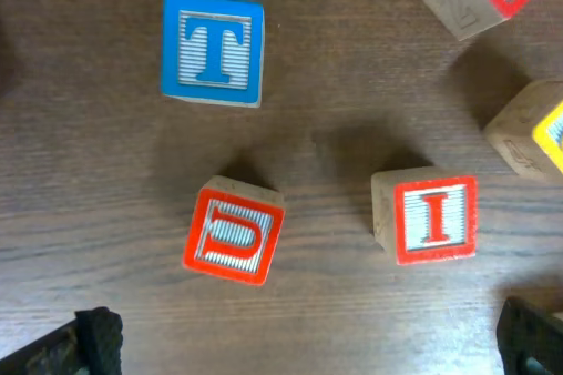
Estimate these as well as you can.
[request] Suppose the block at pixel (213, 27) and the cube at pixel (425, 198) swapped positions. From the camera's view, which side of the block at pixel (213, 27) would the cube at pixel (425, 198) sit on, right or left?
[reply] left
[request] Would a small rightward shift of the gripper, as seen by the wrist camera, take it toward or away from the cube at pixel (425, 198)?
[reply] toward
[request] Suppose the image is rotated 180 degrees. Which of the cube at pixel (425, 198) or the block at pixel (213, 27) would end up nearer the bottom edge?
[reply] the block
